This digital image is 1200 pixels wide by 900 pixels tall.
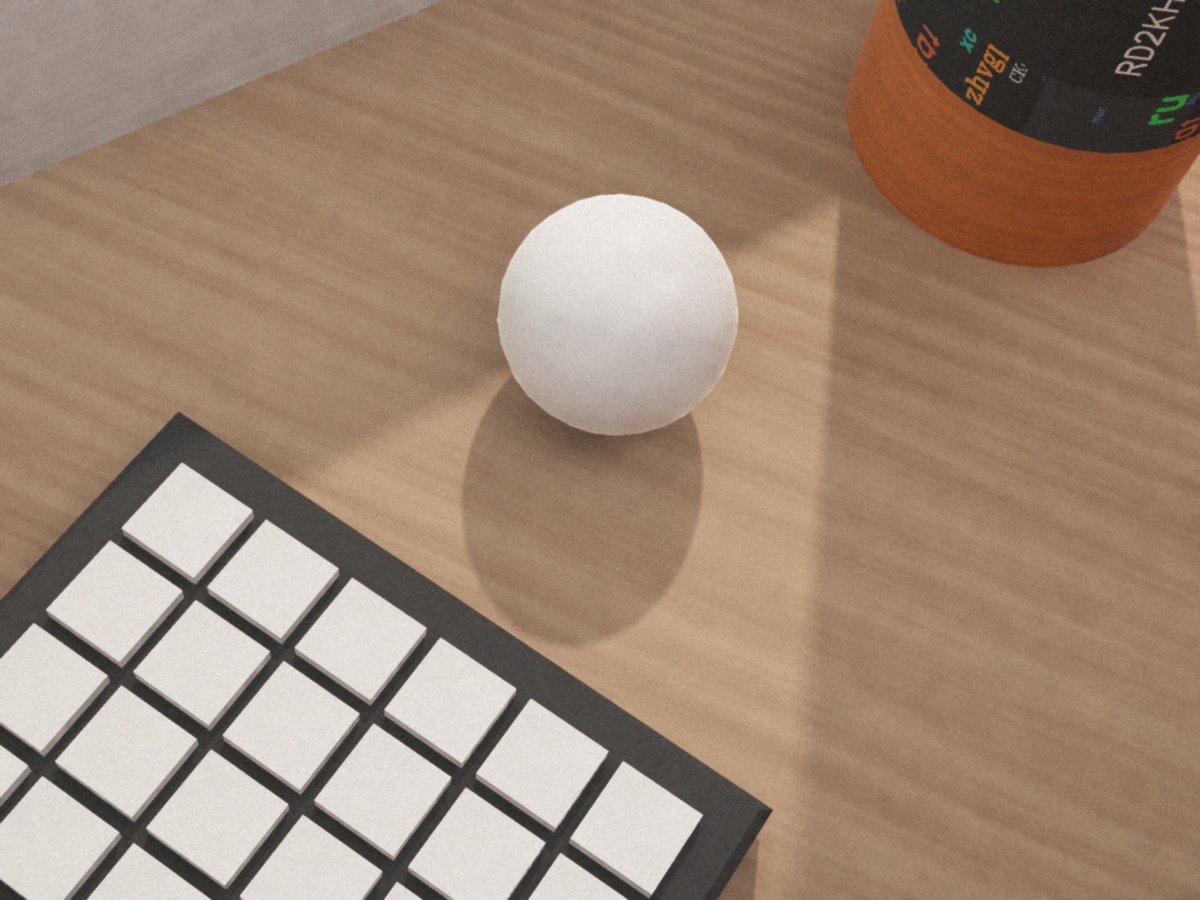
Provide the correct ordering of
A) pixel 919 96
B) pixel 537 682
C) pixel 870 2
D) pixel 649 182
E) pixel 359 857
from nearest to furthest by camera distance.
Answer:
pixel 359 857 < pixel 537 682 < pixel 919 96 < pixel 649 182 < pixel 870 2

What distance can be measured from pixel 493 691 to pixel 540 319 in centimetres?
6.6

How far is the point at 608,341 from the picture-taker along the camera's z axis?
295 mm

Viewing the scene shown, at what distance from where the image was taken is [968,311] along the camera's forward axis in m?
0.354

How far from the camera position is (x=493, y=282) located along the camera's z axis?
344mm

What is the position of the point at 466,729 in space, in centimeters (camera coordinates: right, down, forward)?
(-2.3, 4.7, 28.2)

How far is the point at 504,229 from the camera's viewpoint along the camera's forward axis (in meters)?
0.351

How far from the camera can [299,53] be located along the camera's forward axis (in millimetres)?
364

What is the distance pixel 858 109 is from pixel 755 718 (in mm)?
140

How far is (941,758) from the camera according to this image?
12.07 inches

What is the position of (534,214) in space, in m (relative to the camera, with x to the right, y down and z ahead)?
(-0.014, -0.050, 0.353)

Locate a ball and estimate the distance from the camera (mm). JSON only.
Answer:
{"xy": [617, 315], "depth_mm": 294}

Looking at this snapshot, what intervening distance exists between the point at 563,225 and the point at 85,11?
101mm

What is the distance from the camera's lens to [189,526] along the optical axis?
0.294 metres

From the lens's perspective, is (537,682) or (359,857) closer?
(359,857)

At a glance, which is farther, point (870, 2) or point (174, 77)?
point (870, 2)

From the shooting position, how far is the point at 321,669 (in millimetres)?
286

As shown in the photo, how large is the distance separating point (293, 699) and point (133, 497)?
0.161ft
